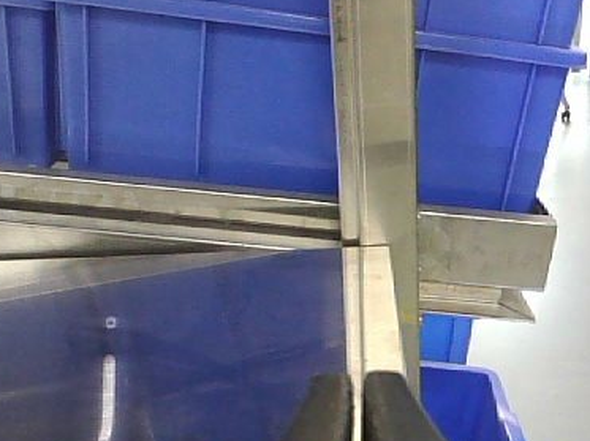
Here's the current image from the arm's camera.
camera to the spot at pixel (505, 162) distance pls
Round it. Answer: Estimated at 28 inches.
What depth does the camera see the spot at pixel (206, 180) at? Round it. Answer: It's roughly 29 inches from the lens.
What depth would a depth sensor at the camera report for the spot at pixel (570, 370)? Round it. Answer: Maybe 74 inches.
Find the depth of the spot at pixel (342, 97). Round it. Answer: Looks like 24 inches.
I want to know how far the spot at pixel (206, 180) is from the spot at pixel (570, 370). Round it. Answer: Around 56 inches, point to point.
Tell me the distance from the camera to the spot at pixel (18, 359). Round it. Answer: Around 20 inches.
